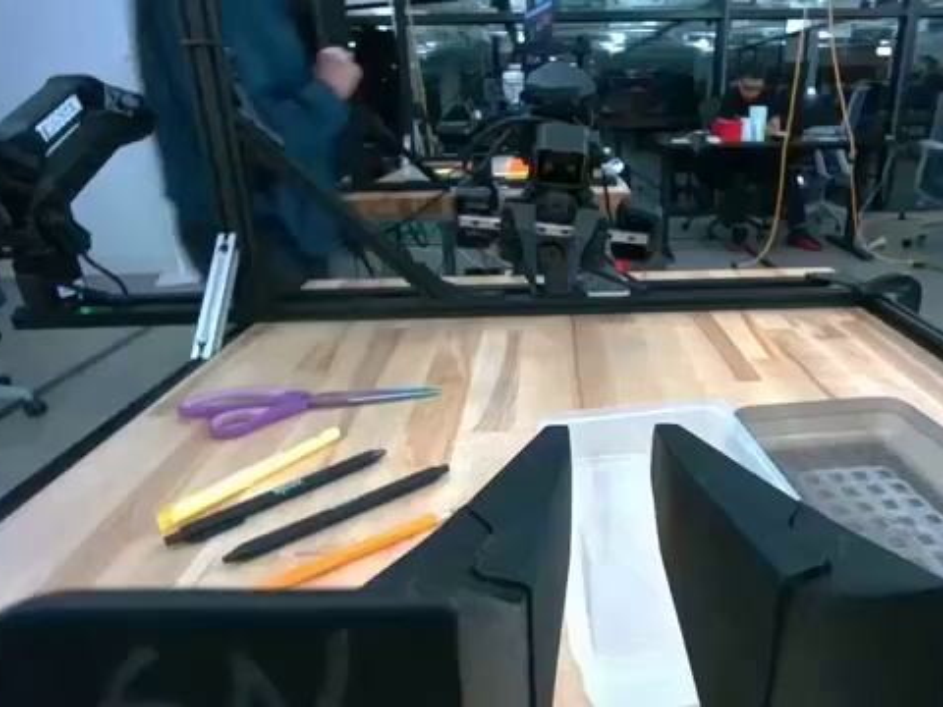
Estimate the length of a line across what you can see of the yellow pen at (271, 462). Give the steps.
True size ~ 13.8 cm
Edges: (159, 523), (335, 428)
Size in the image = sqrt((335 - 159)**2 + (523 - 428)**2) = 200 px
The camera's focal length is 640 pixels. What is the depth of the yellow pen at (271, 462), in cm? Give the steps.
Distance from the camera = focal length * true size / size in the image = 640 * 13.8 / 200 = 44.2 cm
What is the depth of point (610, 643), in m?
0.30
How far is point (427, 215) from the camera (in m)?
1.75
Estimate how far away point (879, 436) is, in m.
0.46
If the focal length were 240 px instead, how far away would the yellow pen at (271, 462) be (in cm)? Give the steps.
Distance from the camera = focal length * true size / size in the image = 240 * 13.8 / 200 = 16.6 cm
